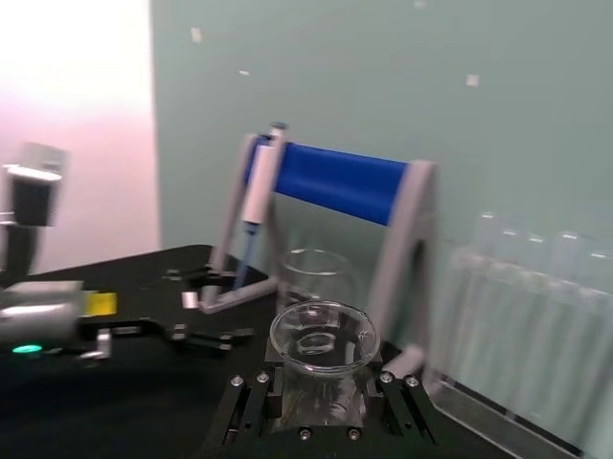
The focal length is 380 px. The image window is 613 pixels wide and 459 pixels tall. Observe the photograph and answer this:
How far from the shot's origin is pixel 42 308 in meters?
0.30

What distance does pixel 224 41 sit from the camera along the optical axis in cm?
71.5

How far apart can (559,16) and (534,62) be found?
40mm

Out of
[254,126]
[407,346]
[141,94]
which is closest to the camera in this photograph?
[407,346]

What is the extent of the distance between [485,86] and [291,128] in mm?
311

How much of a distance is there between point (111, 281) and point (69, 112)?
465 millimetres

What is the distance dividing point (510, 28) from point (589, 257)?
23.6cm

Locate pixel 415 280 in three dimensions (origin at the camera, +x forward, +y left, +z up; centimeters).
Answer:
(44.8, -13.2, -6.1)

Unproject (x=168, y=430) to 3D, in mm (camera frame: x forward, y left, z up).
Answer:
(366, 133, -197)

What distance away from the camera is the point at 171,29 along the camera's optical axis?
84.7 centimetres

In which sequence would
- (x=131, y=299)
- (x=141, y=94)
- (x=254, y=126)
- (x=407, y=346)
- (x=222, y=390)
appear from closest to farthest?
(x=131, y=299) < (x=222, y=390) < (x=407, y=346) < (x=254, y=126) < (x=141, y=94)

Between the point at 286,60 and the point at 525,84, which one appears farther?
the point at 286,60

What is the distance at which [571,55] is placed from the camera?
0.34 m

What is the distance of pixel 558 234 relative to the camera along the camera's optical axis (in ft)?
1.22

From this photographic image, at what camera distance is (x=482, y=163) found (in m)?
0.41

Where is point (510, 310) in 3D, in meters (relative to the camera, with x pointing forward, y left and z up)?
(0.411, -0.227, -0.089)

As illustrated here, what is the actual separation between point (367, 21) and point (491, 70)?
18.3 cm

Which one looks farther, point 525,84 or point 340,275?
point 340,275

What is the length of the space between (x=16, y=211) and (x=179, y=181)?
737 millimetres

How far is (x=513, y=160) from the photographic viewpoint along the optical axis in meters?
0.39

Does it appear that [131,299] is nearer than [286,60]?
Yes

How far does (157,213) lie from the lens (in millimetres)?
1067

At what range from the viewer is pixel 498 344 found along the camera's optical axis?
0.43m
